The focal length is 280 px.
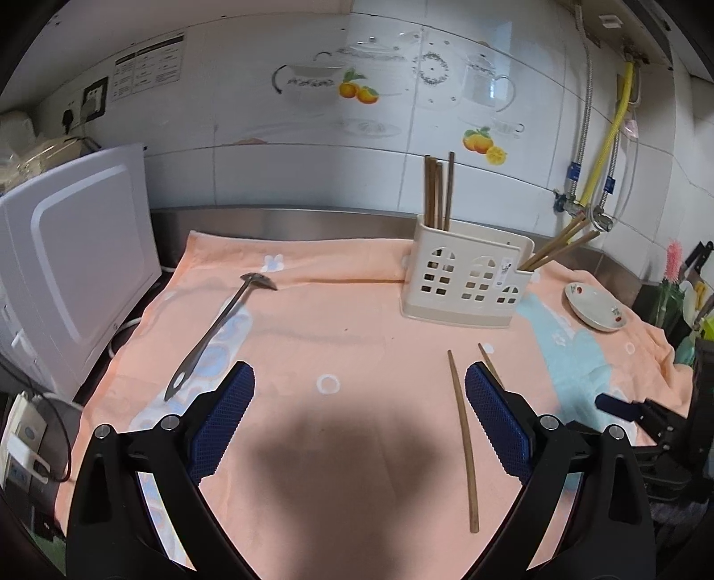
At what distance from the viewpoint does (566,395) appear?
0.28m

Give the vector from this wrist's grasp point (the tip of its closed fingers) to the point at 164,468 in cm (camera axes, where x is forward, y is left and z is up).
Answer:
(-8.6, 4.9, -1.0)

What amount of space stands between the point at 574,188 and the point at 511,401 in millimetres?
606

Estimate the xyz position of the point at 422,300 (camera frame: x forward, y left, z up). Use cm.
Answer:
(39.2, -9.2, -1.7)

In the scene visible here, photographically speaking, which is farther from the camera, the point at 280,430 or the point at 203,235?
the point at 203,235

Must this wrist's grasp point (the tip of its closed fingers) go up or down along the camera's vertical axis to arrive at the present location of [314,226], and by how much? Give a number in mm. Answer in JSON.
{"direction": "up", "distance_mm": 139}

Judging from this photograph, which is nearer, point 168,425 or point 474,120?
point 168,425

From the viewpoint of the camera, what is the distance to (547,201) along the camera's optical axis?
486 millimetres

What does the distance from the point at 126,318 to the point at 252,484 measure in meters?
0.33

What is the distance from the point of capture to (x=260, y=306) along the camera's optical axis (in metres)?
0.38

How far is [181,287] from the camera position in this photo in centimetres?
37.8

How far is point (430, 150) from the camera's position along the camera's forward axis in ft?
1.38

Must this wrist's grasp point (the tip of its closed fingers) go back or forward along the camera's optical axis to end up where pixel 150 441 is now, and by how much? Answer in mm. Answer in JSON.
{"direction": "back", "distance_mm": 78}

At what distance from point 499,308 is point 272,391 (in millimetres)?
342

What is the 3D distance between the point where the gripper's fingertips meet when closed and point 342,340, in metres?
0.22

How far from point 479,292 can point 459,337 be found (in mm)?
71

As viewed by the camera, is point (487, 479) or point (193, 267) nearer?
point (487, 479)

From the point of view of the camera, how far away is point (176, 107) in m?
0.32

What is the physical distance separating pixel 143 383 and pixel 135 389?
0.01 meters

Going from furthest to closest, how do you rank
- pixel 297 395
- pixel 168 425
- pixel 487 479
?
1. pixel 297 395
2. pixel 487 479
3. pixel 168 425

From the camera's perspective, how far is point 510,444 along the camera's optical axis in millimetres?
66

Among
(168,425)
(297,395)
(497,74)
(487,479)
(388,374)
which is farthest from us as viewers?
(497,74)

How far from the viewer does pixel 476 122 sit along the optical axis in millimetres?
393

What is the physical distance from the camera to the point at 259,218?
43.1 centimetres

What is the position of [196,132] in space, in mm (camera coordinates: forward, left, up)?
(351, 278, 265)

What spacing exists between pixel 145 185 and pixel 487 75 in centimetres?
60.4

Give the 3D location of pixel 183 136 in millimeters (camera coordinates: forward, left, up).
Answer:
(349, 304, 262)
